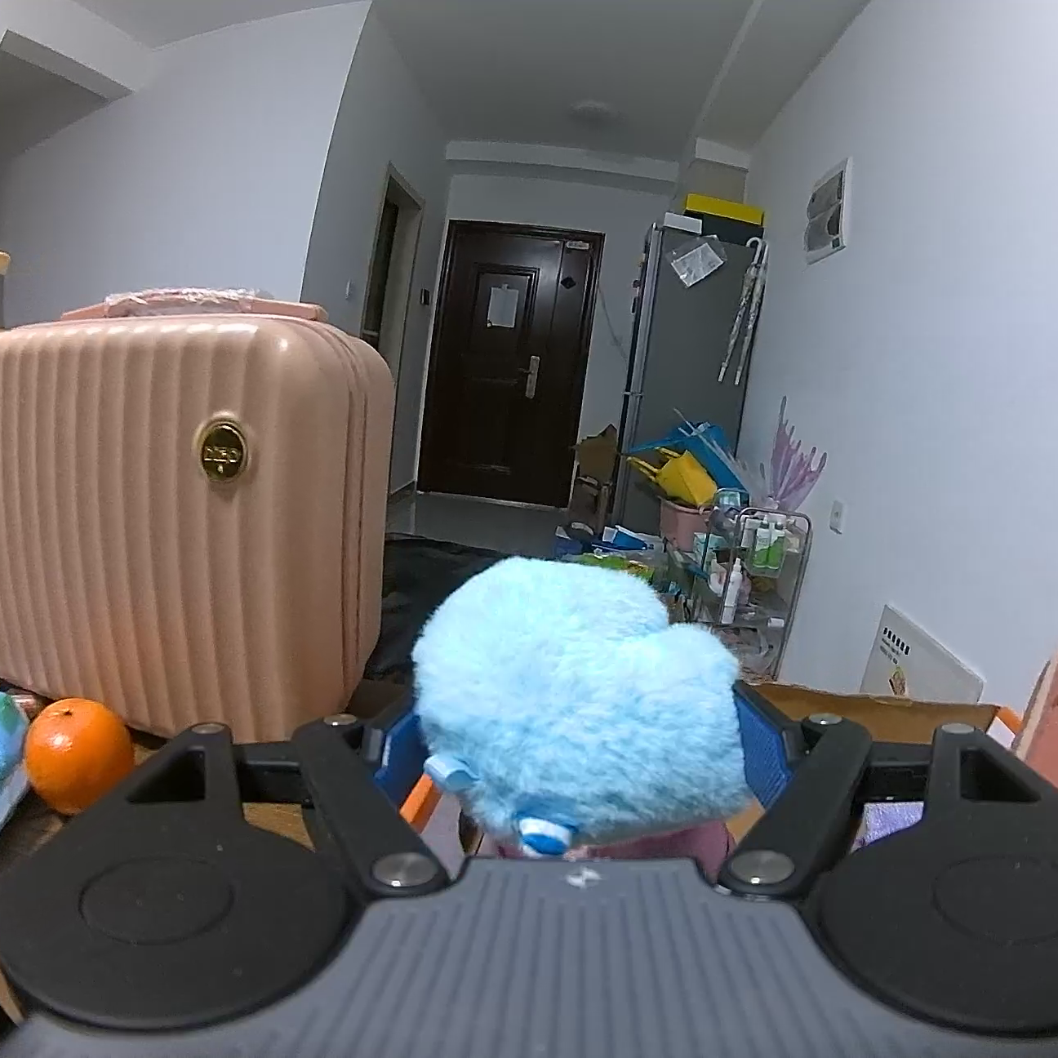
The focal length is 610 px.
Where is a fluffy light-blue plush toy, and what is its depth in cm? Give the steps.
Location: (573, 675)
Edge pixels: (414, 700), (738, 725)
Apparent span = sqrt((738 - 414)^2 + (725 - 700)^2) = 325 px
True span: about 6.9 cm
Depth = focal length * true span / apparent span = 610 * 6.9 / 325 = 13.0 cm
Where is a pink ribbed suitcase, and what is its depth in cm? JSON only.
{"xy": [157, 520], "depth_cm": 24.0}
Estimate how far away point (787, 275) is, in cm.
232.1
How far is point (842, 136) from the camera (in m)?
1.69
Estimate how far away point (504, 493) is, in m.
4.74
